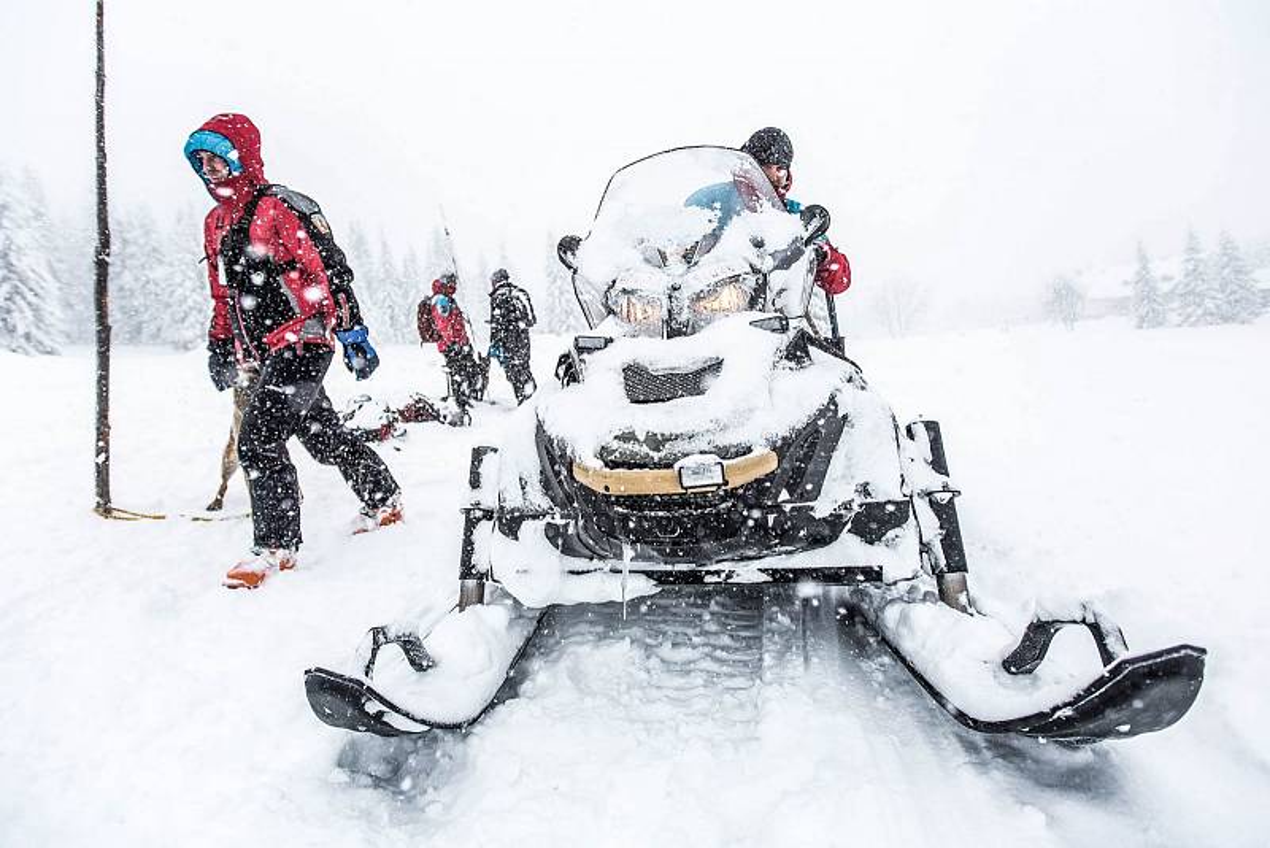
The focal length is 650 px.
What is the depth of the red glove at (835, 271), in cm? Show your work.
Opposite edges: (831, 243), (831, 294)
Actual size ≈ 34.7 cm
Apparent size = 294 - 243 = 51 px
Distance from the camera = focal length * actual size / apparent size = 650 * 34.7 / 51 = 442.3 cm
